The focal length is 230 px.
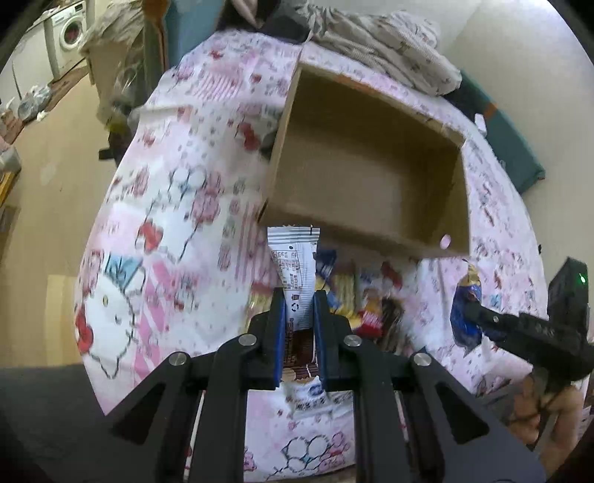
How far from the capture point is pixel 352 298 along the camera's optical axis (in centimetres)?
26.3

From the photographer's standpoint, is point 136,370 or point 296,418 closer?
point 136,370

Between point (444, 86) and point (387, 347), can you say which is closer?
point (387, 347)

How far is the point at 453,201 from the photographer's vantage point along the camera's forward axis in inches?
11.72

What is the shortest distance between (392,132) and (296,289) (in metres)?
0.304

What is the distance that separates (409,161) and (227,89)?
0.388m

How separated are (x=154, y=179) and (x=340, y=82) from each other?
275 mm

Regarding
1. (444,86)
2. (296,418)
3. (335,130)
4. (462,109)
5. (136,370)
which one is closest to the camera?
(136,370)

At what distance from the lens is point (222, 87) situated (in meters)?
0.384

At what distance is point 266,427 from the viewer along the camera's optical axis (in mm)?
176

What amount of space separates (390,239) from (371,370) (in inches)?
6.91

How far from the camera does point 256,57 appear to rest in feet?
1.480

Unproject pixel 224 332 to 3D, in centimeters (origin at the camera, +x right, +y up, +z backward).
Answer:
(-7.7, -9.8, -21.7)

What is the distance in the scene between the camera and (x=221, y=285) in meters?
0.235

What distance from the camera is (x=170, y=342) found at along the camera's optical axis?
0.630 ft

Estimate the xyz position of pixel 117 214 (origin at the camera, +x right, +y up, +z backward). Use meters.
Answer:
(-0.237, 0.032, -0.230)

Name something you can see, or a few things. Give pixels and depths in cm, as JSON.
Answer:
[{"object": "white snack packet", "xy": [294, 267], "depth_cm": 11.9}, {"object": "empty cardboard box", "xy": [371, 156], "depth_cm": 34.8}]

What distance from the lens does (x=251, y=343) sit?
78 millimetres
